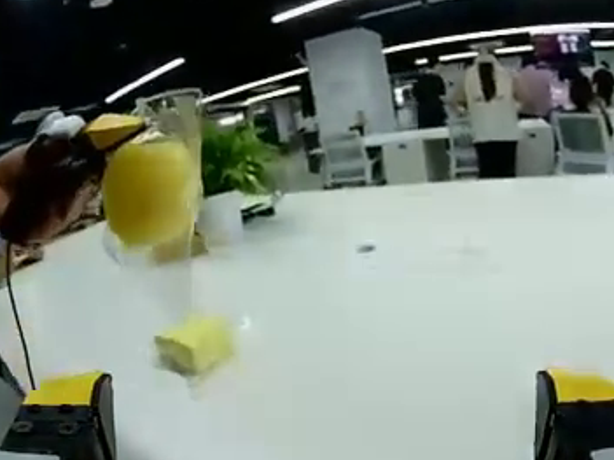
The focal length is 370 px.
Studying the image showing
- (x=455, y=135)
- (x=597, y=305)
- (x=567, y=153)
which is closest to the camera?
(x=597, y=305)

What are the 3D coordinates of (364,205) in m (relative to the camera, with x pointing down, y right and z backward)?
(-0.070, 0.165, -1.053)

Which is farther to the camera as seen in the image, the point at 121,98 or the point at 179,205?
the point at 121,98

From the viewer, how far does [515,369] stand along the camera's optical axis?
0.300 meters

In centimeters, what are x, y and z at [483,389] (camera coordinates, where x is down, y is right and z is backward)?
(14.8, 16.0, -29.0)

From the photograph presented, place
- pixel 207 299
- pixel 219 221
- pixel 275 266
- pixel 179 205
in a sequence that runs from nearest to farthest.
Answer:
1. pixel 179 205
2. pixel 207 299
3. pixel 275 266
4. pixel 219 221

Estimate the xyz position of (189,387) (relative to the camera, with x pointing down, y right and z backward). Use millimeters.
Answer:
(182, -136, -386)

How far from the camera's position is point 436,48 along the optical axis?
17.416ft

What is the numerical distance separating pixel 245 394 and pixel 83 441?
319 millimetres

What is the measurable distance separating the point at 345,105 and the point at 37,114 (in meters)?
4.910

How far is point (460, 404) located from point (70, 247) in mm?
1569

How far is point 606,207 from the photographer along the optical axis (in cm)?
60.9

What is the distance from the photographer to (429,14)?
4.987 metres

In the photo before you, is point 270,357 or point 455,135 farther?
point 455,135

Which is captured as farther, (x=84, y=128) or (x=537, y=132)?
(x=537, y=132)

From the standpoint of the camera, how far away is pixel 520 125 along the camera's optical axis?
2.517 m

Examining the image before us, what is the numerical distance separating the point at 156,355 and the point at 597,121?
2578mm

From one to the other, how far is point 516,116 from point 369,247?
229.0 cm

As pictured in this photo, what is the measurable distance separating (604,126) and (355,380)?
2.440 m

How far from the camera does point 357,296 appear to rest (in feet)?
1.745

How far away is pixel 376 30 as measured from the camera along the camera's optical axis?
17.946 feet

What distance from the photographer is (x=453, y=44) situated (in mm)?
5185

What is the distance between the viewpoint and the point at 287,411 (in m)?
0.327
